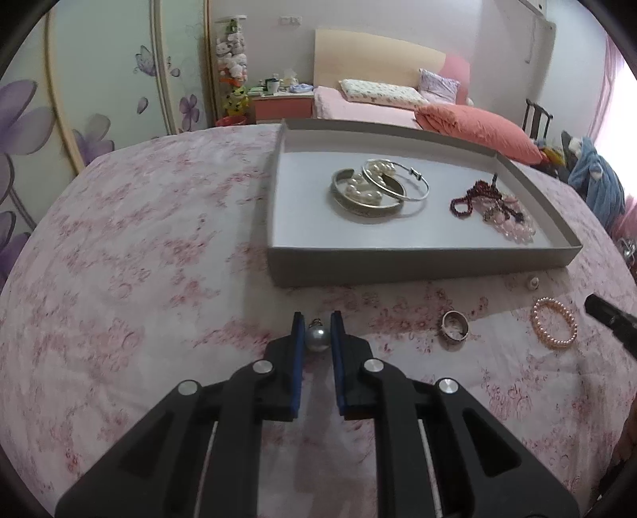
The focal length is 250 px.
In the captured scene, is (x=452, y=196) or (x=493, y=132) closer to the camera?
(x=452, y=196)

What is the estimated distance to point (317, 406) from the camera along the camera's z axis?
0.103 m

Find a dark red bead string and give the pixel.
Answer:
(486, 190)

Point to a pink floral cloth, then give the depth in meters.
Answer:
(139,279), 0.142 meters

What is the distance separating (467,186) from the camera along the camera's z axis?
244 mm

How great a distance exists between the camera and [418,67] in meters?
1.512

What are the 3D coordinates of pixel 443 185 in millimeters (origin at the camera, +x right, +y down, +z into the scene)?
(139, -83, 237)

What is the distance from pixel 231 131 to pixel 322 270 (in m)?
0.294

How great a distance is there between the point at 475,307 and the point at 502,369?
0.049 metres

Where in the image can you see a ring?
[454, 325]

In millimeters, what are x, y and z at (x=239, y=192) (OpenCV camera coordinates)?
(-71, -61, 208)

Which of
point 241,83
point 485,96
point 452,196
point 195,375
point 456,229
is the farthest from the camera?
point 485,96

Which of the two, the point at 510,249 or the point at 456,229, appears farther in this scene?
the point at 456,229

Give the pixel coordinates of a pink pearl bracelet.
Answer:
(555, 323)

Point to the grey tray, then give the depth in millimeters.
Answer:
(398, 265), 135 millimeters

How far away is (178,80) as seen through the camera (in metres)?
1.037

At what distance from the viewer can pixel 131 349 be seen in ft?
0.358

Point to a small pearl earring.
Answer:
[532,282]

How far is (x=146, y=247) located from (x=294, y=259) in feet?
0.426

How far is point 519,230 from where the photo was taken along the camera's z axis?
0.186 m

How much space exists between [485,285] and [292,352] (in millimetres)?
154

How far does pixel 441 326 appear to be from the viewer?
5.10 inches

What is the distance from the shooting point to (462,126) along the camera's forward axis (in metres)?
0.895
